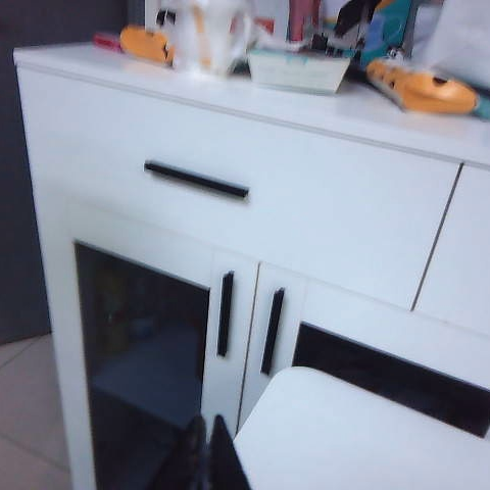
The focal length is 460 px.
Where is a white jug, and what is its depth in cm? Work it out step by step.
Location: (209, 35)
Opposite edges: (168, 37), (251, 37)
Size in the image = 251 − 168 = 83 px
True size ≈ 11.0 cm
Depth = focal length × true size ÷ size in the image = 460 × 11.0 ÷ 83 = 61.0 cm
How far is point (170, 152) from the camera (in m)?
0.606
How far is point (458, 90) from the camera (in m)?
0.532
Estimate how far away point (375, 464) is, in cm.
49.3
